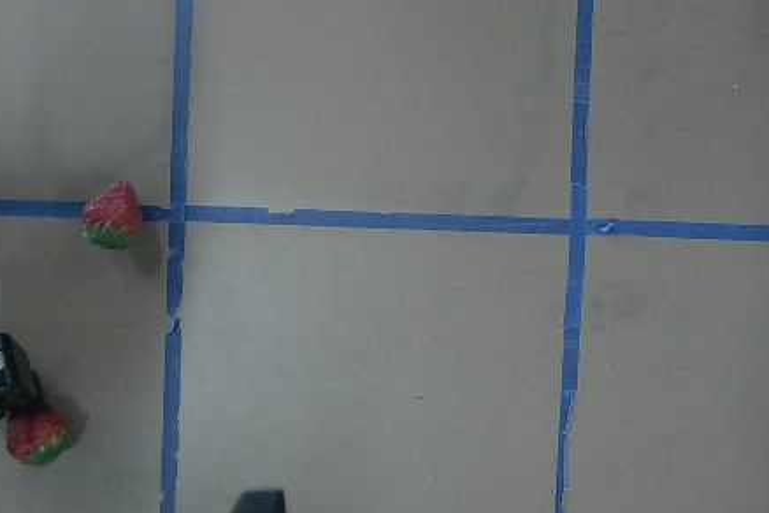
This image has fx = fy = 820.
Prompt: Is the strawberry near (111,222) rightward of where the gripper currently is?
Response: No

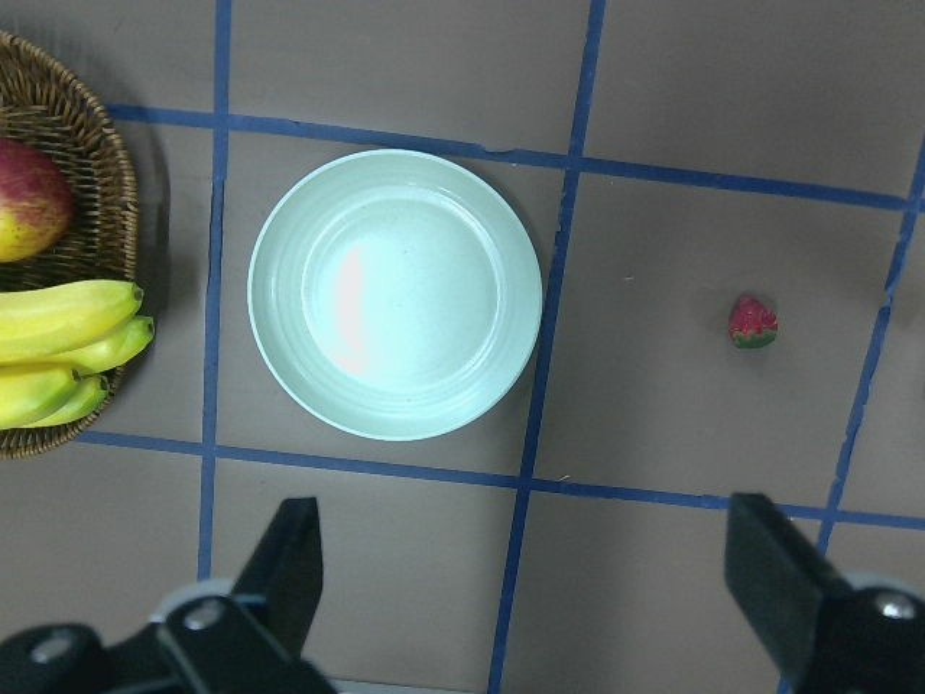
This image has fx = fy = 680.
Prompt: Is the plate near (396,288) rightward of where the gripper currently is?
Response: No

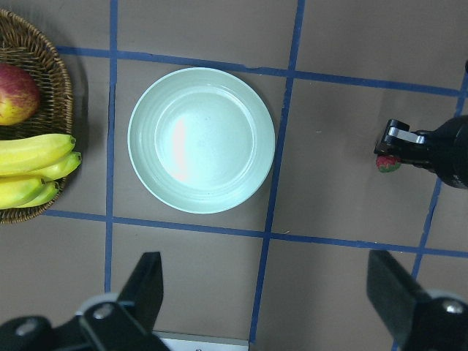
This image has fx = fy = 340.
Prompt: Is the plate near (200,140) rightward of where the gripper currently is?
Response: No

